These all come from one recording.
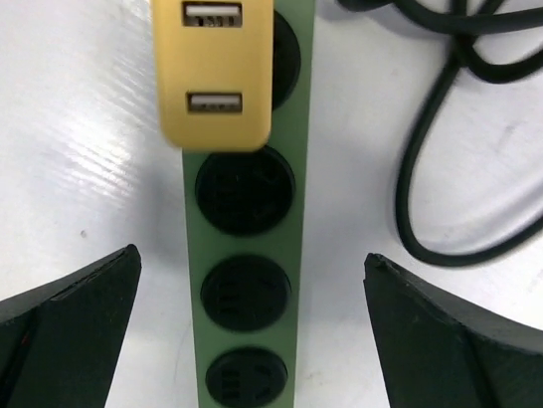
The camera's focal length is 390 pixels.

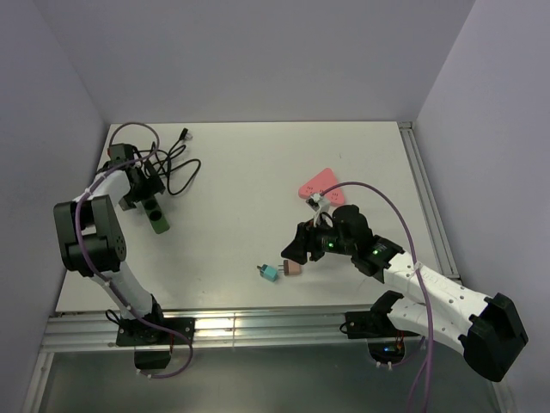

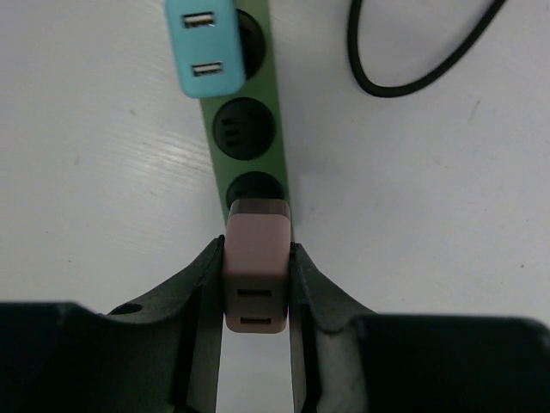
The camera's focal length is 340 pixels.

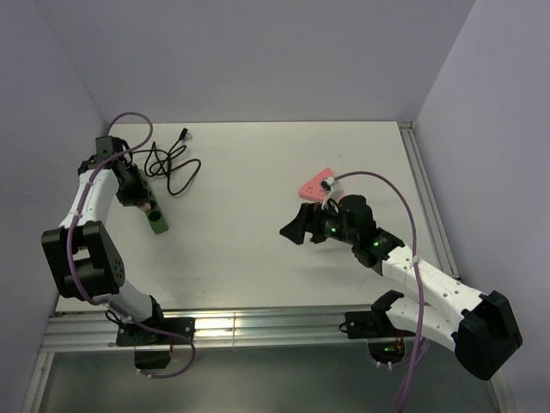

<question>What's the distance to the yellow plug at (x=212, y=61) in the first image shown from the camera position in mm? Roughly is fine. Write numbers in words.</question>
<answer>eighty-four millimetres</answer>
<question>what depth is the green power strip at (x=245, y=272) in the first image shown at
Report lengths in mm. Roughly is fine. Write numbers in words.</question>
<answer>one hundred fifty-three millimetres</answer>
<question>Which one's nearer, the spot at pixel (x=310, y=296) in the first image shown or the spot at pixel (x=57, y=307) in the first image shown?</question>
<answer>the spot at pixel (x=57, y=307) in the first image shown</answer>
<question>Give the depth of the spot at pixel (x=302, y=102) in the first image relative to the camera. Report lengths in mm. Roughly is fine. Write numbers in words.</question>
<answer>one hundred thirty-eight millimetres</answer>
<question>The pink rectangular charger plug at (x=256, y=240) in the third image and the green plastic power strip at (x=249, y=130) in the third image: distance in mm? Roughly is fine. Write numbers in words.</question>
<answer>ninety millimetres</answer>
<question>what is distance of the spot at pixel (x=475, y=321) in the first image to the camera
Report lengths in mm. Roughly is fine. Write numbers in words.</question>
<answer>eighty-three millimetres</answer>
